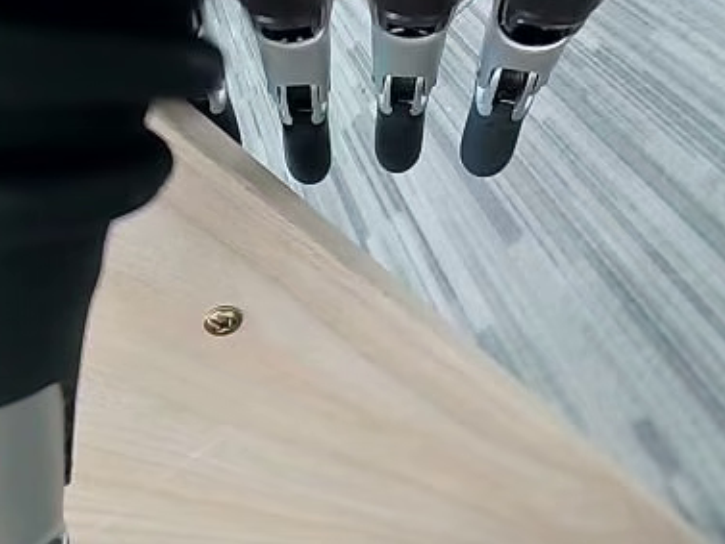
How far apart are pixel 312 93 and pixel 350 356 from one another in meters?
0.086

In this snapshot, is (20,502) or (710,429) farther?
(710,429)

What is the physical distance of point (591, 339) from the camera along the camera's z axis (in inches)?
32.20

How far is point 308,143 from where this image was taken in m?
0.186

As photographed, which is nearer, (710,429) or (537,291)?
(710,429)

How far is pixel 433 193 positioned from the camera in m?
1.084

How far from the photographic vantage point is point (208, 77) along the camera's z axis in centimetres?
6.7

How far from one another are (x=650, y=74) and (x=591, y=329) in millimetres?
407

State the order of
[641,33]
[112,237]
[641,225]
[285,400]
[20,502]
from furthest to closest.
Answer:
[641,33] > [641,225] > [285,400] > [112,237] > [20,502]

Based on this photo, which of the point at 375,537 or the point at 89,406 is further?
the point at 375,537

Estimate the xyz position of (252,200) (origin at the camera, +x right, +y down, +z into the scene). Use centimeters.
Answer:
(-2.8, -1.8, 15.5)

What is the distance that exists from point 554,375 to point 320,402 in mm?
663

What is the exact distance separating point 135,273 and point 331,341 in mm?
69

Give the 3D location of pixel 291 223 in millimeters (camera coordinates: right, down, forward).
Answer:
(-19, -13, 164)

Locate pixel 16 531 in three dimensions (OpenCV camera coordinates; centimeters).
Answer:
(-4.1, 3.1, 6.6)

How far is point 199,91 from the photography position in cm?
6.7

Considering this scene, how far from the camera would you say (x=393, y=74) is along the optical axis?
0.169 meters

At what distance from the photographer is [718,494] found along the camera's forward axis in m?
0.669

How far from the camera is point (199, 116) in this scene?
14.0 cm

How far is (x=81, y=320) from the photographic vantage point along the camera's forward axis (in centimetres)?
6.4

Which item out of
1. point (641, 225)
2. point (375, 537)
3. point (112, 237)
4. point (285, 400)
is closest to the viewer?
point (112, 237)

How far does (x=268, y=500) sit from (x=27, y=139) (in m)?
0.218

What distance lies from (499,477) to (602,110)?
81.3cm
